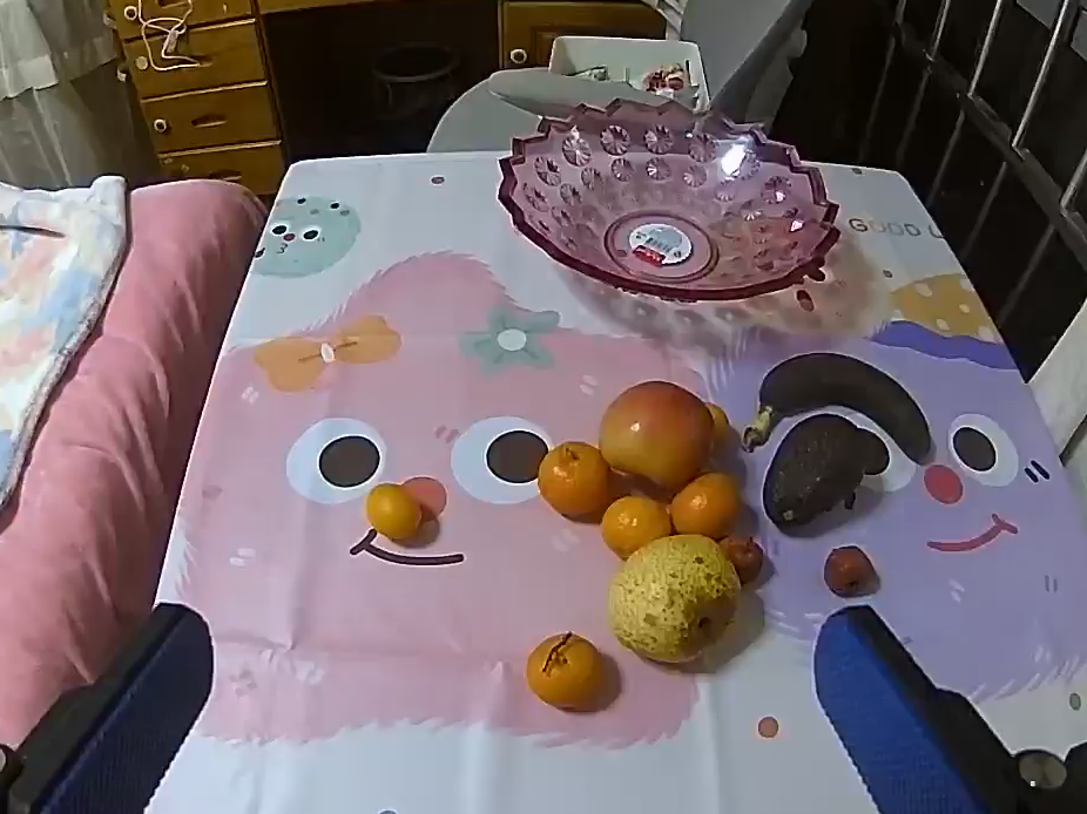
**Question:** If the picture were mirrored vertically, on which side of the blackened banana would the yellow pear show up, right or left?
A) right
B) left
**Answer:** B) left

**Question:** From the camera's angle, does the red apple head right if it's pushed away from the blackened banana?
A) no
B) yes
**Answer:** A) no

